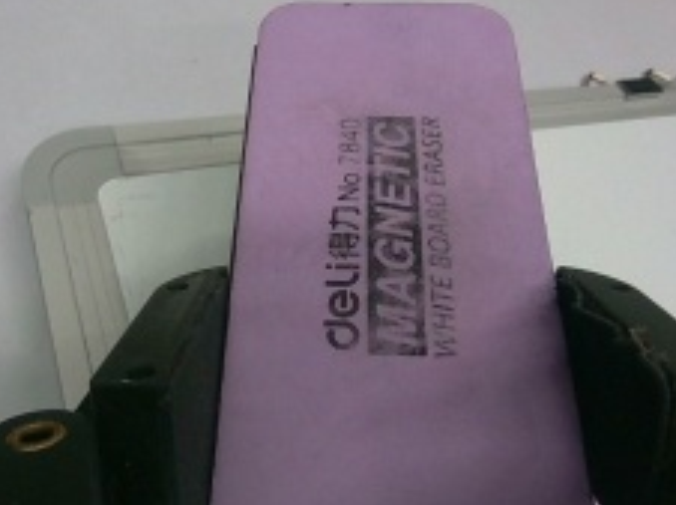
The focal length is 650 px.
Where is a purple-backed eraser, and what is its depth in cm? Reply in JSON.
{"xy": [402, 500], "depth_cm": 8.3}
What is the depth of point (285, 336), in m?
0.092
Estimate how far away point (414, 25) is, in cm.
11.6
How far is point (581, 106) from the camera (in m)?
0.234
